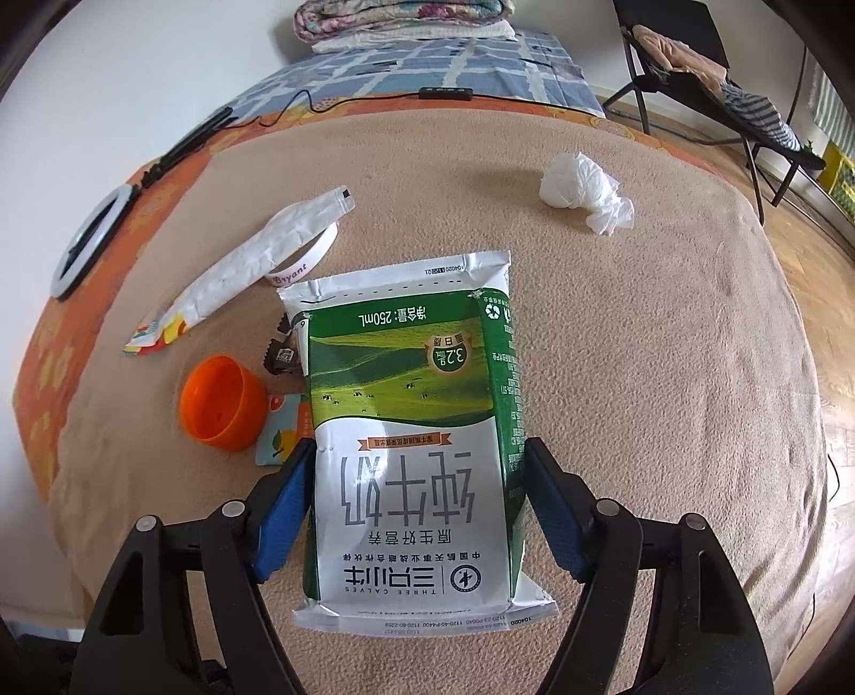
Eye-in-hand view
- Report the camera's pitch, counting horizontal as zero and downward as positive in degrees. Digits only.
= 63
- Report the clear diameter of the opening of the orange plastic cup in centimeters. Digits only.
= 4
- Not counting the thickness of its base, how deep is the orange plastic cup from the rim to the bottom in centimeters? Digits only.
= 2
